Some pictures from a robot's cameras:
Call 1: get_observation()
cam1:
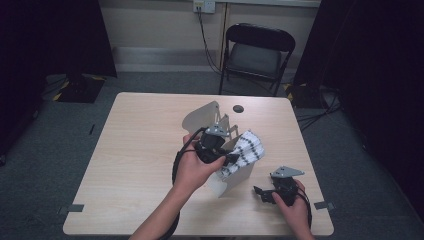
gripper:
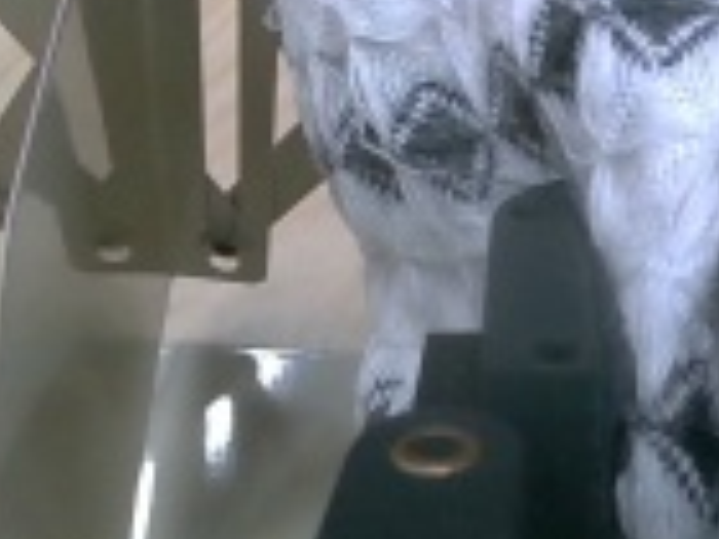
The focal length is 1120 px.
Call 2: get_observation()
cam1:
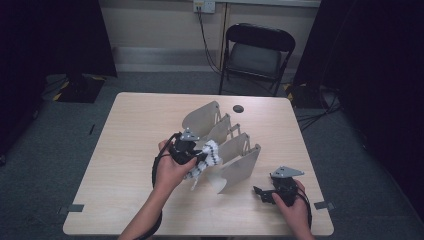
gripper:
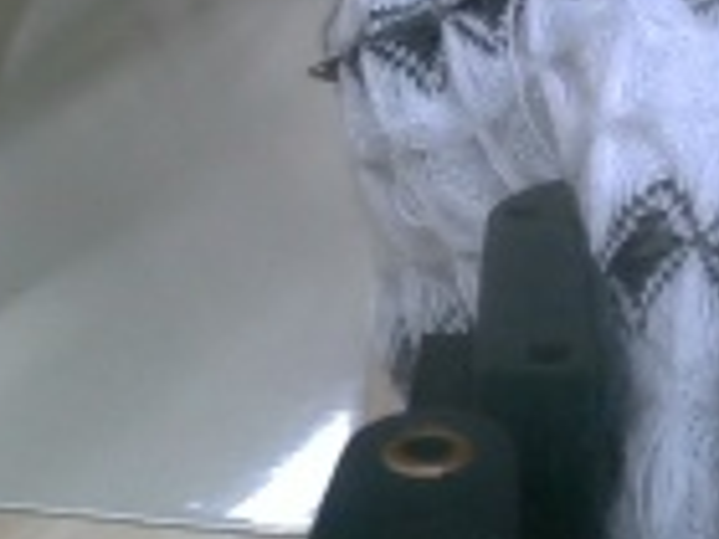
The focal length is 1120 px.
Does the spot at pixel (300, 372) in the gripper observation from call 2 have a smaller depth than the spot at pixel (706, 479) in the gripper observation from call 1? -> No.
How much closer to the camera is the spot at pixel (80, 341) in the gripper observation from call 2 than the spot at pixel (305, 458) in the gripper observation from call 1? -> 6.7 cm.
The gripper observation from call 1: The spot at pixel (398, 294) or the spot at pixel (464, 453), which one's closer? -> The spot at pixel (464, 453).
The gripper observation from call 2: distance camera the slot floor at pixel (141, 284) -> ~21.9 cm.
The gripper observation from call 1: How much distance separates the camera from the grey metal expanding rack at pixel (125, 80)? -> ~18.8 cm.
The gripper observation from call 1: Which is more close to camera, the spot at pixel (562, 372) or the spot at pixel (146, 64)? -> The spot at pixel (562, 372).
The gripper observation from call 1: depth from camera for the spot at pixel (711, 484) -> ~8.6 cm.
